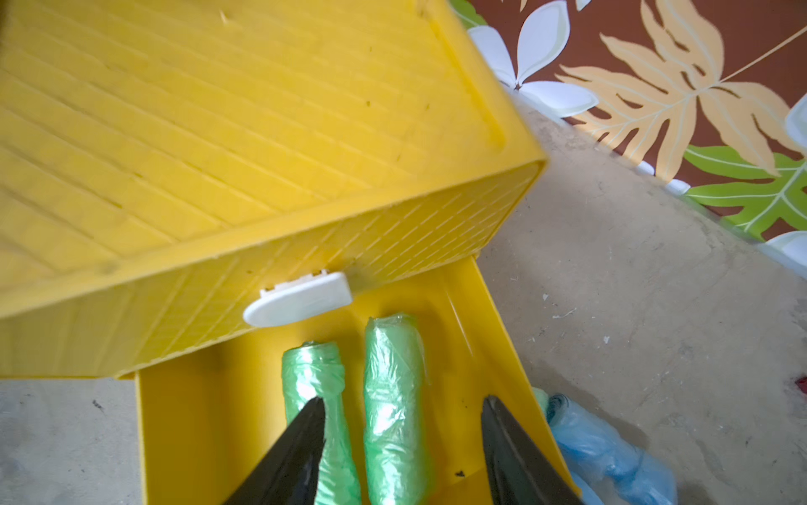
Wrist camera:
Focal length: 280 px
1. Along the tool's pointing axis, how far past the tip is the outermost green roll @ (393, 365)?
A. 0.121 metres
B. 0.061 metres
B
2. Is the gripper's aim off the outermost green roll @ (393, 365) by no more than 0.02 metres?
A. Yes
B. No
B
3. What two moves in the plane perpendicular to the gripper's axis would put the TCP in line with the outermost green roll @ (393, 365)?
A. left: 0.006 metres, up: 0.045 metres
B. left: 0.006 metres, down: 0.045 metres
B
